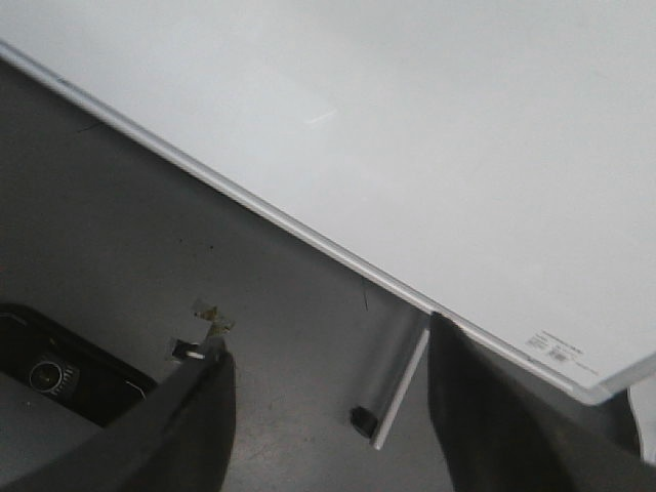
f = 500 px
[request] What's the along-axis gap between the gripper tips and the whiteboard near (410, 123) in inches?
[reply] 11.6 in
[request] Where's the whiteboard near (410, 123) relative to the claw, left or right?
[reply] Right
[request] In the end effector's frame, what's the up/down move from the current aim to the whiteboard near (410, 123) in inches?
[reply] Up 0.6 in
